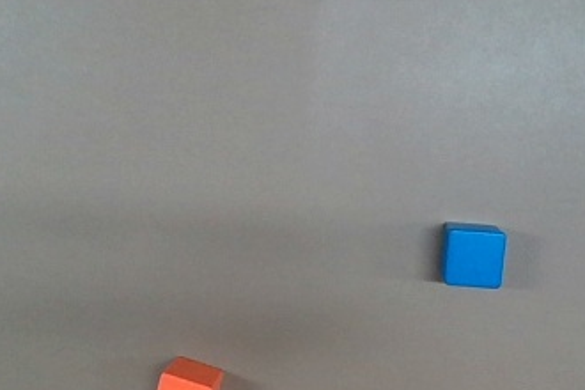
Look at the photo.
Question: If the wrist turned the camera toward the blue block at x=472, y=247, would it be turning left or right?
Answer: Right

Question: Facing the lens head-on, would the blue block at x=472, y=247 be off to your right or left?
Answer: Left

